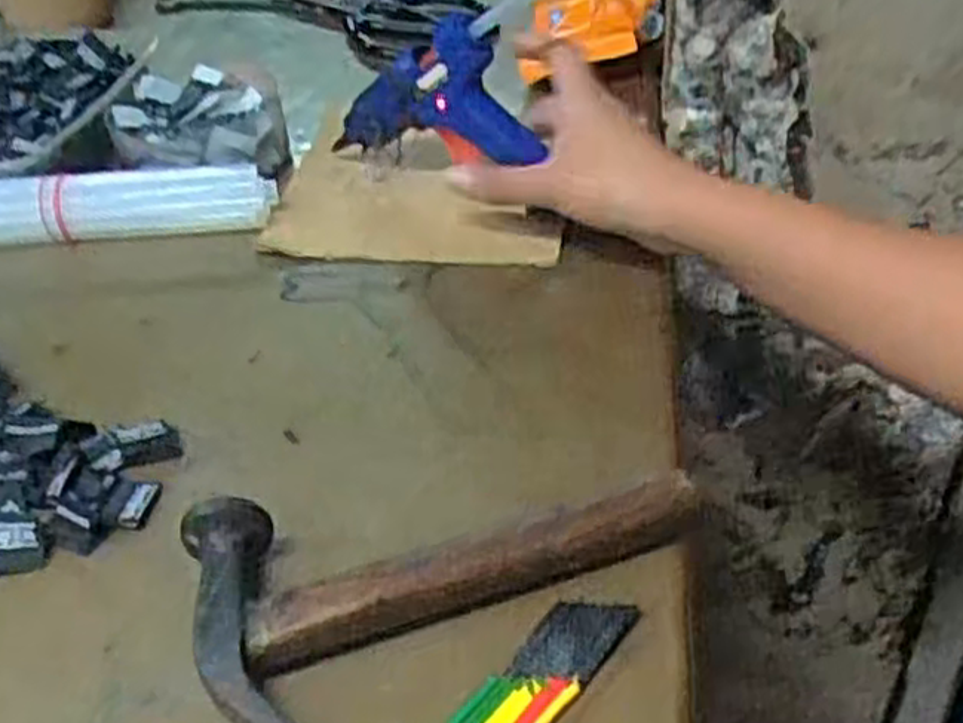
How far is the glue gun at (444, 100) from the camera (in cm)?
55.9
